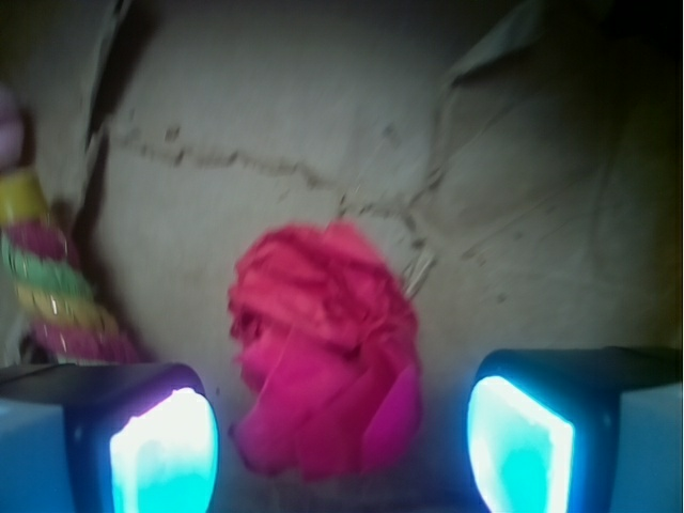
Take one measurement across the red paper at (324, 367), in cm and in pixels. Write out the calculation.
True size ≈ 5.4 cm
Endpoints: (321, 231), (328, 477)
Size in pixels = sqrt((328 - 321)^2 + (477 - 231)^2) = 246 px
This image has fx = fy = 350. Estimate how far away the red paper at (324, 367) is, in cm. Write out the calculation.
Distance from the camera = focal length * true size / size in pixels = 350 * 5.4 / 246 = 7.7 cm
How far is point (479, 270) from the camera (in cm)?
11.2
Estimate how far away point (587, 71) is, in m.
0.100
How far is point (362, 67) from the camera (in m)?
0.109
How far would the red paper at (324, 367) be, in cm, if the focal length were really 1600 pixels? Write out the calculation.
Distance from the camera = focal length * true size / size in pixels = 1600 * 5.4 / 246 = 35.1 cm
